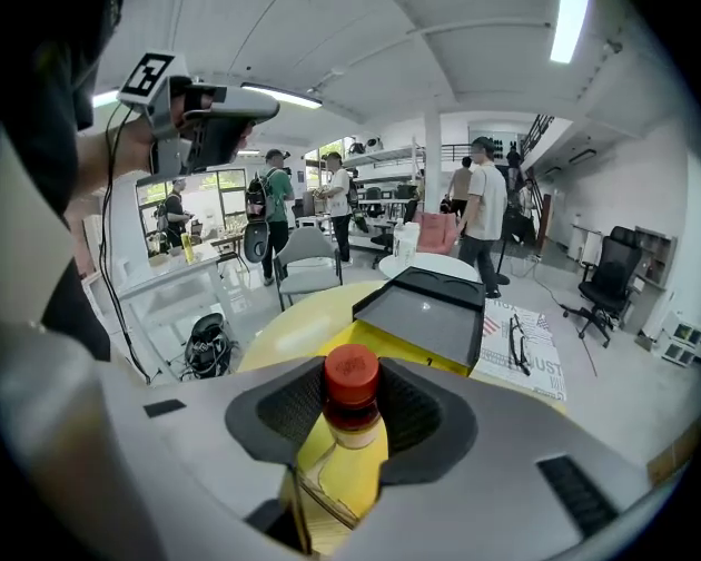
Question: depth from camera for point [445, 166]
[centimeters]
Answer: 618.4

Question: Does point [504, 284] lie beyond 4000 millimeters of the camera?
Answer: No.

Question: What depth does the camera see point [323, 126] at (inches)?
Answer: 116.7

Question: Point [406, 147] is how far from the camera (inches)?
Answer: 81.4

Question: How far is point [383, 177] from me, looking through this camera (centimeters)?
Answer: 257.7

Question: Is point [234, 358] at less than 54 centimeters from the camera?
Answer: No.

